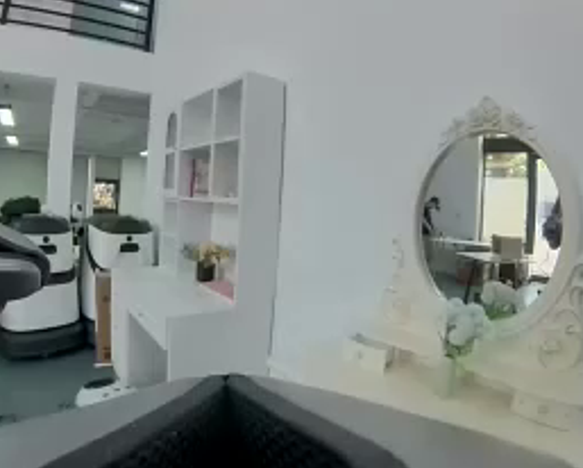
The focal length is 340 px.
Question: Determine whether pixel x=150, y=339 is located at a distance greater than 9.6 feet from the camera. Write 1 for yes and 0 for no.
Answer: 0

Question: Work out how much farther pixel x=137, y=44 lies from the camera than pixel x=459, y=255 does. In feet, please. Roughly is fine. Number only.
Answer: 7

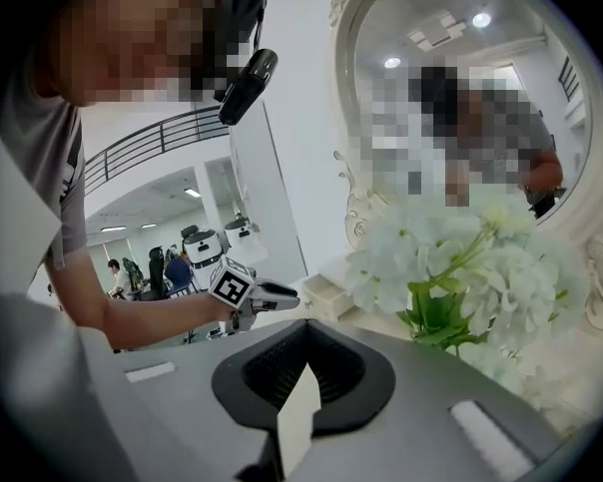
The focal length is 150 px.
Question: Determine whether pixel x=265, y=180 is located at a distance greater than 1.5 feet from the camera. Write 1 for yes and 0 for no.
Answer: 1

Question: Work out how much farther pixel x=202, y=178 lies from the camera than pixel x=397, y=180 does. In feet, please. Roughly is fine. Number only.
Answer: 8

